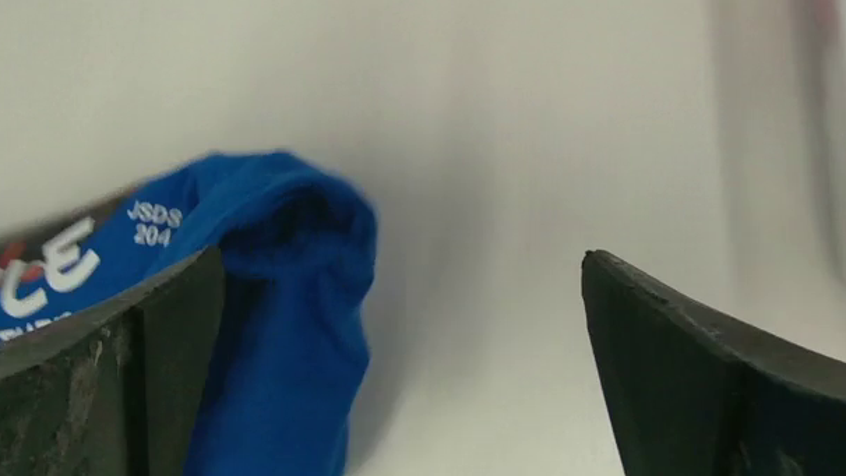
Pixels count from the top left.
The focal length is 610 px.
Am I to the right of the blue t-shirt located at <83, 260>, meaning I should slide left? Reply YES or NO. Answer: YES
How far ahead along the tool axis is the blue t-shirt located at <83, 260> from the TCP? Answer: 4.0 inches.
